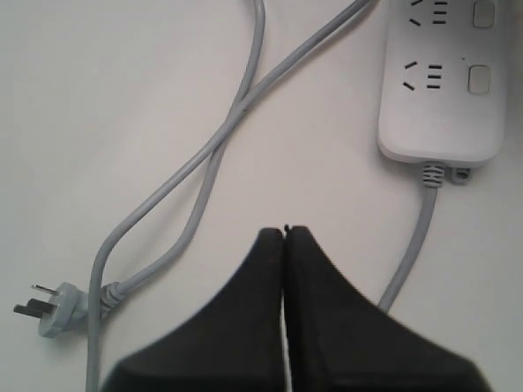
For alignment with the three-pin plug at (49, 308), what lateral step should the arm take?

15.5 cm to the left

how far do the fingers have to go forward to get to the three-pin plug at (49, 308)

13.6 cm

